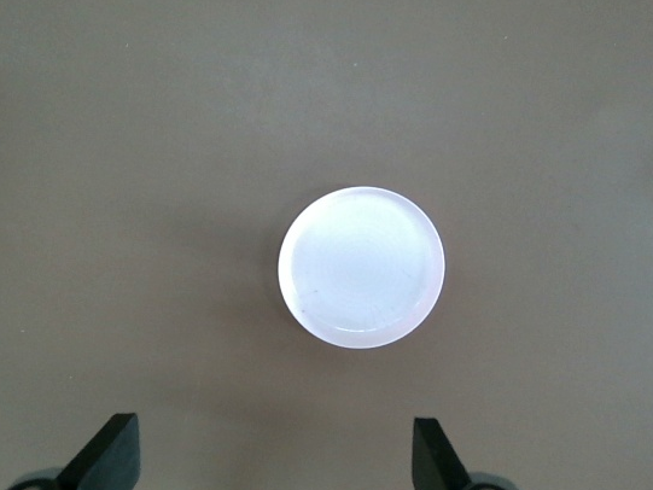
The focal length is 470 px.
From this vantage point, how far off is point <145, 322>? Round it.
~53 cm
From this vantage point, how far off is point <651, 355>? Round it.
~57 cm
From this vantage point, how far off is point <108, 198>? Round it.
~51 cm
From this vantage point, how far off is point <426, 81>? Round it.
~51 cm
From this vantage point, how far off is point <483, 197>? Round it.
~53 cm
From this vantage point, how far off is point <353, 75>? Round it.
~50 cm
